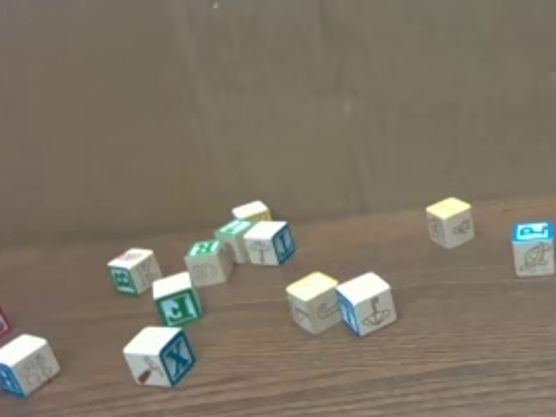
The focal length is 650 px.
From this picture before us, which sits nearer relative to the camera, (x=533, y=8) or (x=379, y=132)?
(x=533, y=8)

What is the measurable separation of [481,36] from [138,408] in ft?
1.320

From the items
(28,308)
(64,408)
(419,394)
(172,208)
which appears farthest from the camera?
(172,208)

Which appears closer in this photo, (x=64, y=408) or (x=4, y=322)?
(x=64, y=408)

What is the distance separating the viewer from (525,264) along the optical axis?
18.10 inches

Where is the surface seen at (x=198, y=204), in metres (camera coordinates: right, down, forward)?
(-0.081, -0.004, 0.727)

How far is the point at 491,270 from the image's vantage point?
1.587 ft

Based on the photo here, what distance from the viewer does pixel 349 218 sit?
0.648 m

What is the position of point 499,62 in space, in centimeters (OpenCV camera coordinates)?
(19.6, -13.0, 55.3)

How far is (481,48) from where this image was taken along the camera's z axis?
0.554 meters

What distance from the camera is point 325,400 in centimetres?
39.9

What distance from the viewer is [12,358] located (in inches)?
19.75

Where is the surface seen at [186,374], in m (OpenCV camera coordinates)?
(-0.062, 0.117, 0.471)

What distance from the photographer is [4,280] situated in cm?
73.3

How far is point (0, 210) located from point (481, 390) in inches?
25.59

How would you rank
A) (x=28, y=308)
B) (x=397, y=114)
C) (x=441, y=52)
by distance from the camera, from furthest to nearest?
(x=28, y=308) > (x=397, y=114) > (x=441, y=52)

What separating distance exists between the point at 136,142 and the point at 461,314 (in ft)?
1.359

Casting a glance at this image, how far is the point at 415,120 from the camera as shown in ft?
1.974

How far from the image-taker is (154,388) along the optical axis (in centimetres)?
46.7

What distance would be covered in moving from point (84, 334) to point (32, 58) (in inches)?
12.09

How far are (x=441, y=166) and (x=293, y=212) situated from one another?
0.542ft

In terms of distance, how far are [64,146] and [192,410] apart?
41.6cm

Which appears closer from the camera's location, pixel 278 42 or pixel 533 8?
pixel 533 8
